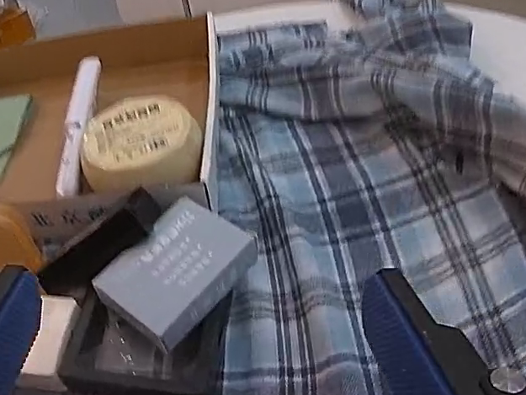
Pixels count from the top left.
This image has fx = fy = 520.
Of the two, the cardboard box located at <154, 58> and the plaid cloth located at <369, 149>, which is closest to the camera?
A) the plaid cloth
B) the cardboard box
A)
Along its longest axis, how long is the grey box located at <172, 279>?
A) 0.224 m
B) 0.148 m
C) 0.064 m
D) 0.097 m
C)
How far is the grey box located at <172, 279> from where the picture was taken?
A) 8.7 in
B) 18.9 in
A)
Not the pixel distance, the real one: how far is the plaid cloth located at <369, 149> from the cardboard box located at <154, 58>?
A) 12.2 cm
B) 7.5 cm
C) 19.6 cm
C)
